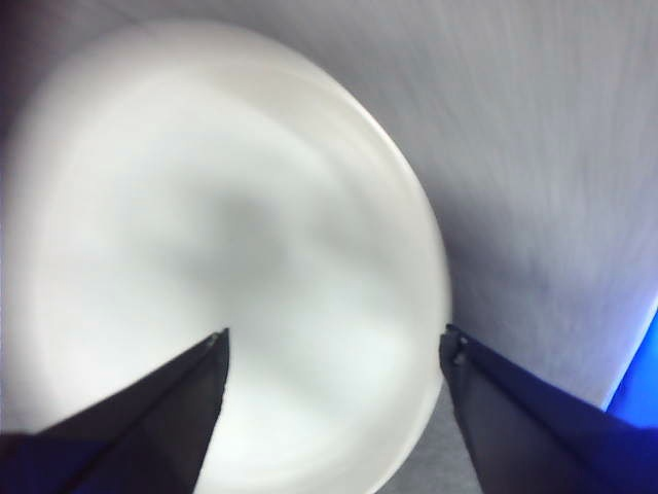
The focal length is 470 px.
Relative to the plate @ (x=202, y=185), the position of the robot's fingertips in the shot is lower.
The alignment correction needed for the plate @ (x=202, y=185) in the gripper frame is 2.4 in left and 0.9 in up.
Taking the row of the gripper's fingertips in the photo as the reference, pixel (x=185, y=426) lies below it.
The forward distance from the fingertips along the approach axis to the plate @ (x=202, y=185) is 3.7 in.
